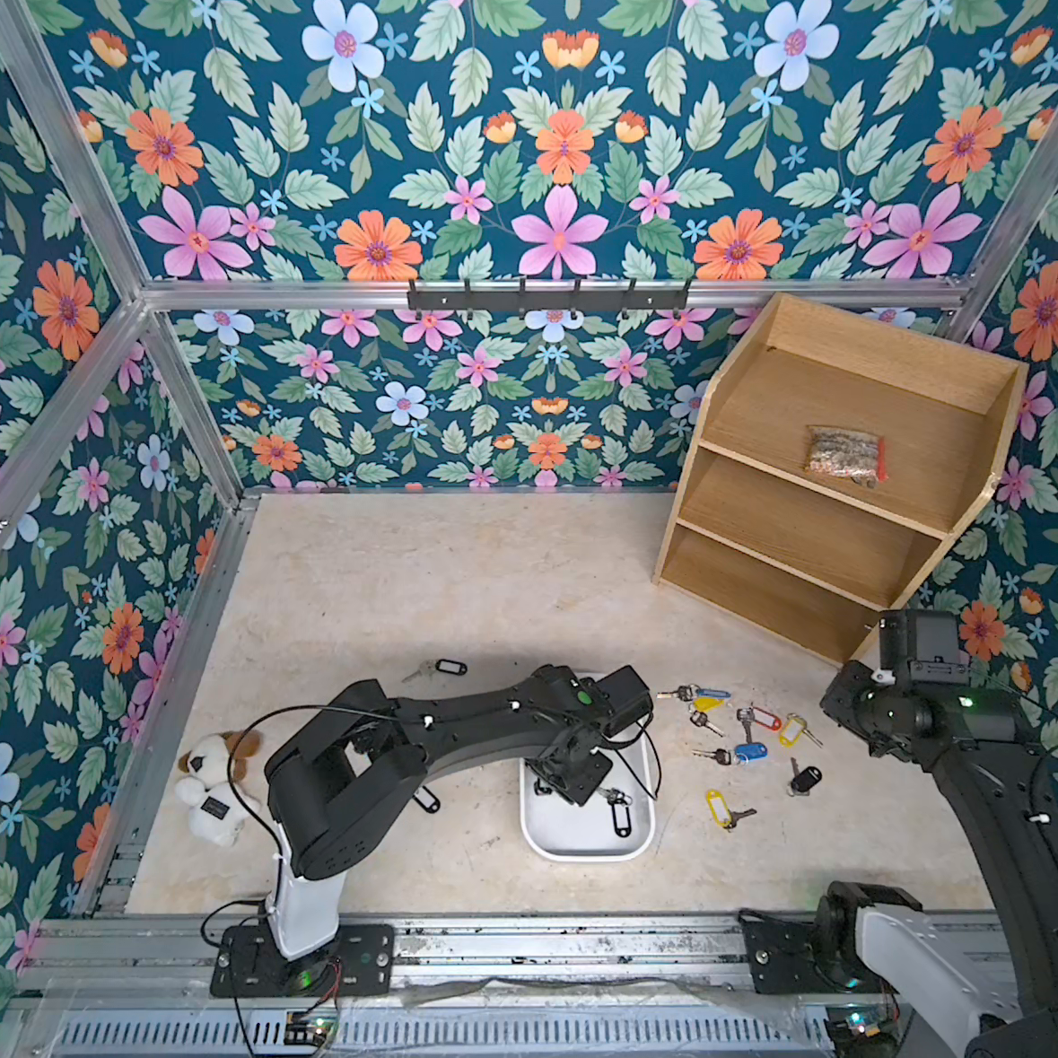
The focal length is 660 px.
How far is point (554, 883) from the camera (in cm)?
81.0
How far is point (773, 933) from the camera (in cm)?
76.2
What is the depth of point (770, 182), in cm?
84.7
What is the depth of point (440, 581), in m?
1.10
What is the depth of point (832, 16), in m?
0.71
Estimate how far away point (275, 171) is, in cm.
83.4
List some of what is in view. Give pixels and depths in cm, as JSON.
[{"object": "red white tag key", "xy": [749, 715], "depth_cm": 94.4}, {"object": "blue tag key", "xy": [756, 750], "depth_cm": 91.1}, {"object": "yellow frame tag key", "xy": [727, 817], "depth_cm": 85.0}, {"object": "black tag key", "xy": [449, 667], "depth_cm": 99.4}, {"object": "clear bag of small items", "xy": [862, 458], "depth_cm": 78.7}, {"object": "aluminium front rail", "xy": [49, 963], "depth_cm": 76.6}]
